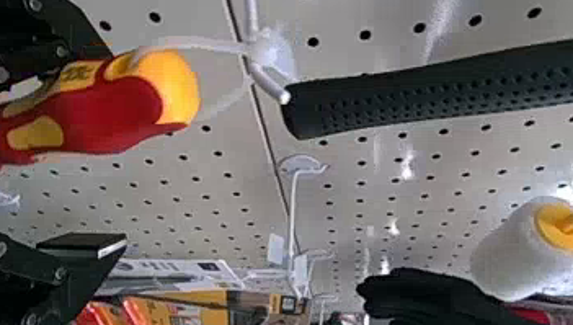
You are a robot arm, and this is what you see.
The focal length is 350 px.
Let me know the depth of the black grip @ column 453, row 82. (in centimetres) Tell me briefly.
About 12.2cm.
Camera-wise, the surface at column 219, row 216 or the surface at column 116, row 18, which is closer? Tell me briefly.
The surface at column 116, row 18 is closest.
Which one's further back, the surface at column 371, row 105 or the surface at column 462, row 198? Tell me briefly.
The more distant is the surface at column 462, row 198.
